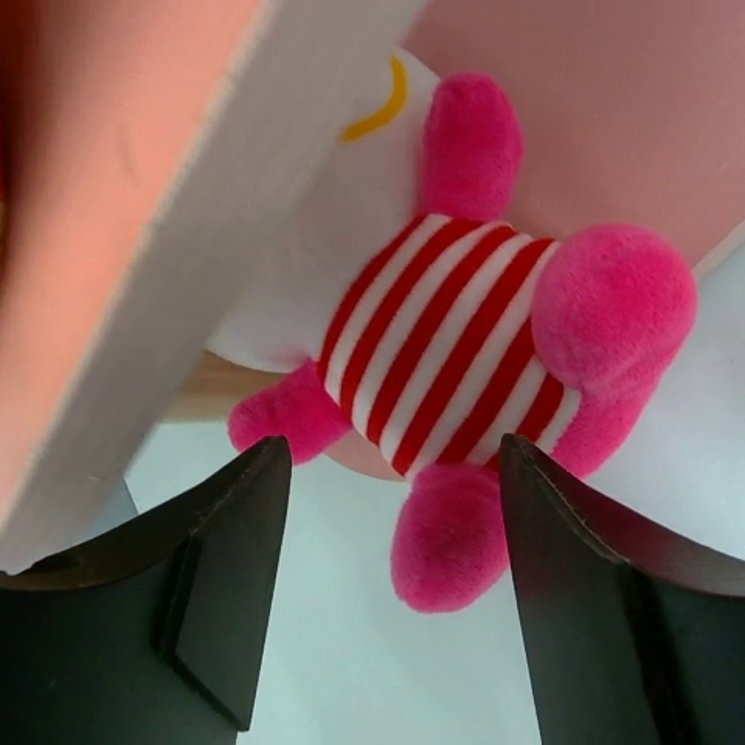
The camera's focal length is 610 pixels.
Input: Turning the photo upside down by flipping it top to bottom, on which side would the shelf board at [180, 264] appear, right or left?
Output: Left.
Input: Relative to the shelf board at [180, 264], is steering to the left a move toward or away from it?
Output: Toward.
